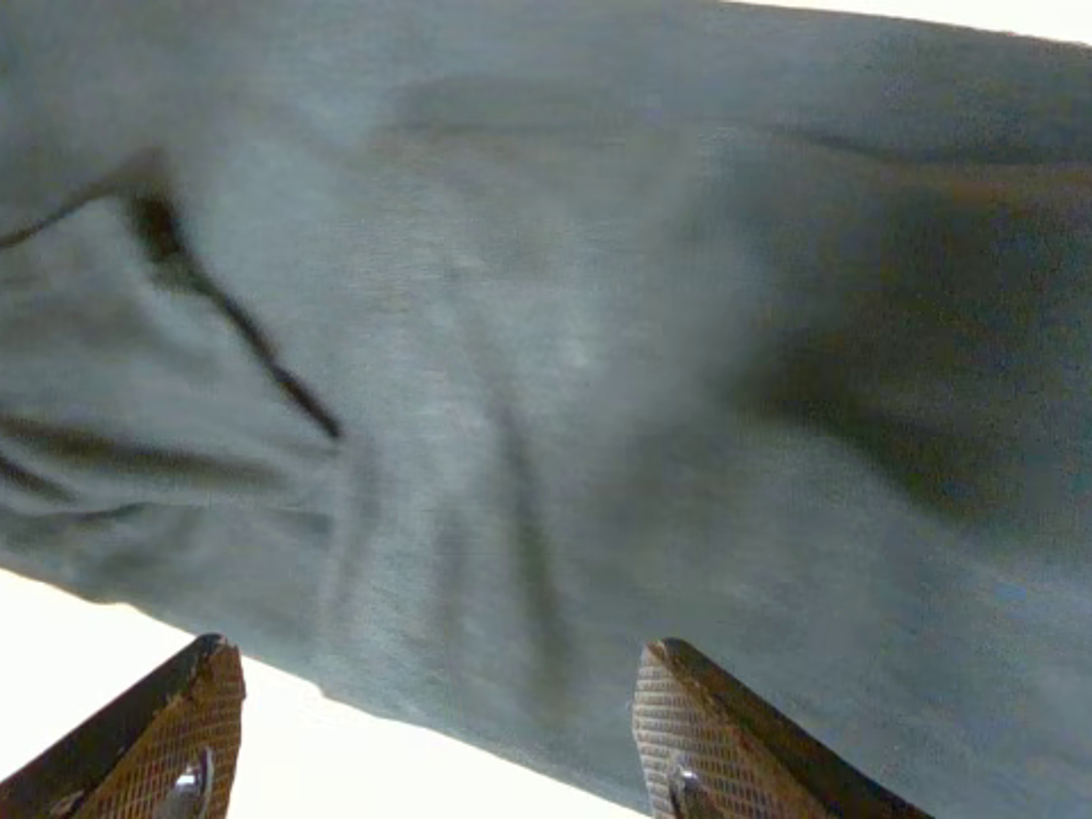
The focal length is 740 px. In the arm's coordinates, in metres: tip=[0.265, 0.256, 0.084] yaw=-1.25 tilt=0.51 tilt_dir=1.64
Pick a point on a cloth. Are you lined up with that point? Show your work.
Cloth: at (683, 217)
Where the gripper would land: (627, 451)
Offset right in the picture ≈ 0.007 m
Offset up in the picture ≈ 0.053 m
Picture right, in the arm's axes = (cos(yaw), sin(yaw)) = (cos(-1.25), sin(-1.25)) = (0.315, -0.949)
Picture up, in the arm's axes = (-sin(yaw), cos(yaw)) = (0.949, 0.315)
Move = offset right × picture right + offset up × picture up = 0.007 × (0.315, -0.949) + 0.053 × (0.949, 0.315) = (0.053, 0.010) m
New position = tip + move = (0.265, 0.256) + (0.053, 0.010) = (0.318, 0.266) m
Length of the move = √(0.053² + 0.010²) = 0.054 m
Lined up (within 0.02 m)? 0.054 ≥ 0.02, so no
